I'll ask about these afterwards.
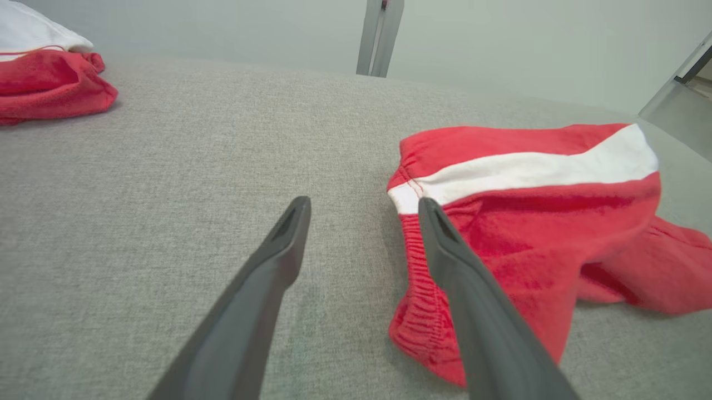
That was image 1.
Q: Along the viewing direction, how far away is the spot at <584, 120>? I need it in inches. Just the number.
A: 15.5
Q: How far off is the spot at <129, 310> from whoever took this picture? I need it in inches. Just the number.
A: 4.9
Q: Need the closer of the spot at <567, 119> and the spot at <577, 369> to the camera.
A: spot at <577, 369>
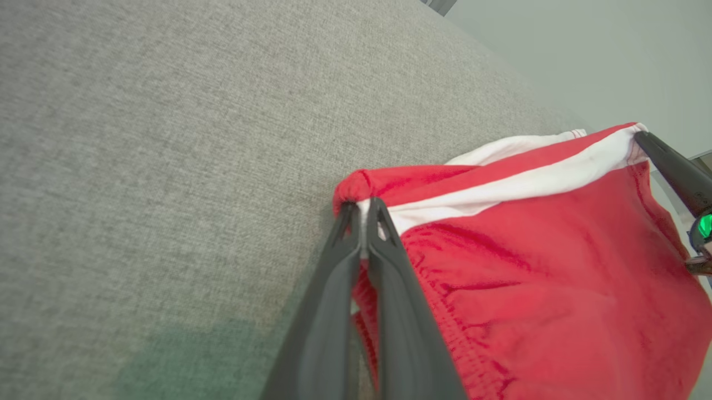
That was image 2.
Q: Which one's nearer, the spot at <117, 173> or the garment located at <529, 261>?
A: spot at <117, 173>
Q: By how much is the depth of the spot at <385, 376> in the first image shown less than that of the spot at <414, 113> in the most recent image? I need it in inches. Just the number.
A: 1.7
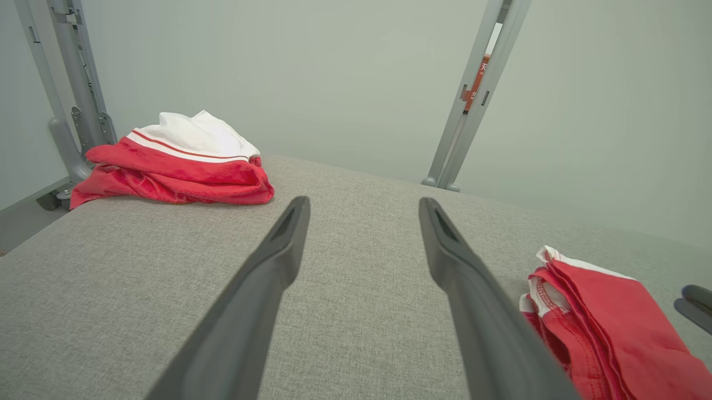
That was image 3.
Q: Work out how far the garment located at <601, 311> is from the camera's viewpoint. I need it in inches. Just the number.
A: 8.2
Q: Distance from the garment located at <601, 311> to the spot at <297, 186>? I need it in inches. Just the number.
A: 13.6
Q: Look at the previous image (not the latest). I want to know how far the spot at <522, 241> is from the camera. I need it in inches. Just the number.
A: 6.2
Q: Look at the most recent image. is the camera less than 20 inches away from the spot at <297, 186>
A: Yes
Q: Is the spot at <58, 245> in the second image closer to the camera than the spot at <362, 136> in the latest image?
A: Yes
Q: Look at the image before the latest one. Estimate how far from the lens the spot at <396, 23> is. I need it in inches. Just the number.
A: 8.2
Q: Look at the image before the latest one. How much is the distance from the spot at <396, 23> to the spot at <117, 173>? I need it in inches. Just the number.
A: 8.1
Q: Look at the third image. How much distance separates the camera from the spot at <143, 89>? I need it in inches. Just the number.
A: 29.2
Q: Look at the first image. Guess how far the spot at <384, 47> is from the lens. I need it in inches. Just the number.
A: 25.0
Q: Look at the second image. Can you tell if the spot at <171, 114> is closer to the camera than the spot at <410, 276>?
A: No
